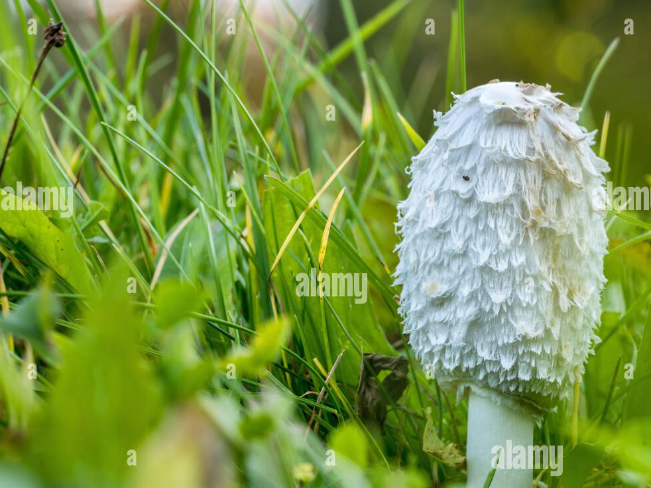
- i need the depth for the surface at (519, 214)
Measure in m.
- 0.255 meters
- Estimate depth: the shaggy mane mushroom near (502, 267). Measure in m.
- 0.256 meters
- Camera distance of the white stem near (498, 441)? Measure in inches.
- 11.0 inches
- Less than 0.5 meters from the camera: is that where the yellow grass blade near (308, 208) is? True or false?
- True
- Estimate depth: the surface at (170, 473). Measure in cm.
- 15.9 centimeters
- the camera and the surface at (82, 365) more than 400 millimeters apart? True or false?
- False
